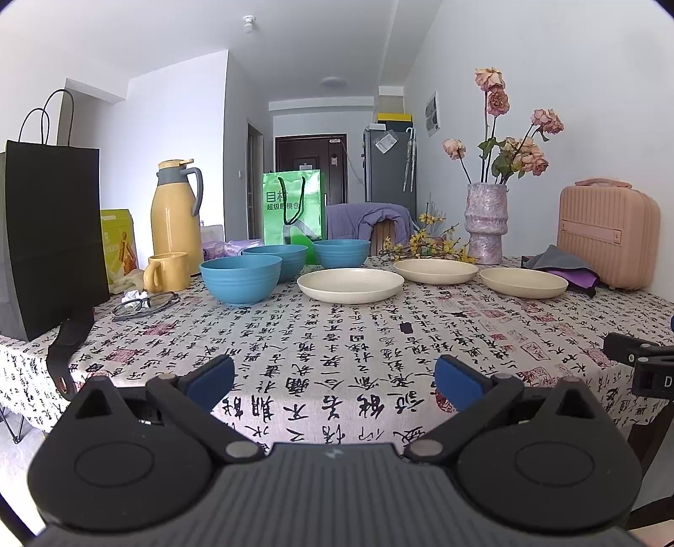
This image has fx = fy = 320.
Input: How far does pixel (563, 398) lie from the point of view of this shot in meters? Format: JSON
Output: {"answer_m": 0.068}
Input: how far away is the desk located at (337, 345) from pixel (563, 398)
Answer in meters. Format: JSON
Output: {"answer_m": 0.309}
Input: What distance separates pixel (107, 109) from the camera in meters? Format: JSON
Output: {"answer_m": 2.675}
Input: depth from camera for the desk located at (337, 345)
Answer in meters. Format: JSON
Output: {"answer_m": 0.368}
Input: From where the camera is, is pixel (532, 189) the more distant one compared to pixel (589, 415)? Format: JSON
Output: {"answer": true}
